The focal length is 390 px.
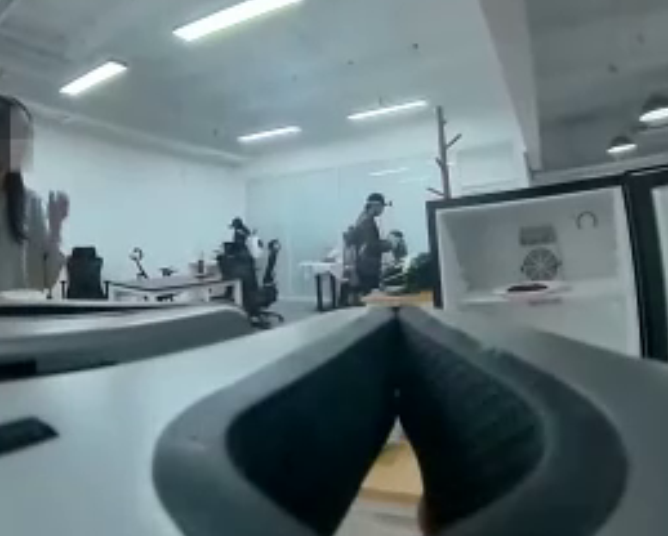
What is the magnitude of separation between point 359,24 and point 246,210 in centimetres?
385.8

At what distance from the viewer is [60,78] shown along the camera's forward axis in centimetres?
439.0

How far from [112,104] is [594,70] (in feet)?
22.838

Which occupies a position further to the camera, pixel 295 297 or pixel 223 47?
pixel 295 297

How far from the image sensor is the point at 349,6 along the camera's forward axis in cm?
341.2

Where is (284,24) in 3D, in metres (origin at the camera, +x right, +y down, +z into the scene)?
(-0.634, -2.609, 3.729)

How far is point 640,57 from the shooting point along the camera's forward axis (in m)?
3.784

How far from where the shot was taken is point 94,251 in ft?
16.737

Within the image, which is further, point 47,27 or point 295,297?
point 295,297

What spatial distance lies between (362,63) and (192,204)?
11.929 feet

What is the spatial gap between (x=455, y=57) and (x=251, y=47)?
2.753m

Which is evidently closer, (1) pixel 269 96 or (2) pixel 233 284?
(2) pixel 233 284

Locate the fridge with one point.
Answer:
(542, 243)

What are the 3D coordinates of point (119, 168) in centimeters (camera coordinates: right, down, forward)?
(-324.4, -128.0, 553.7)

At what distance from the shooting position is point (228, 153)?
6.211 m

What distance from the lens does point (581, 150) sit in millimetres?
5112

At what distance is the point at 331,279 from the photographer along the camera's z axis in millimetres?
6159

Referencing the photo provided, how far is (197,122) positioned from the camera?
579.5 cm
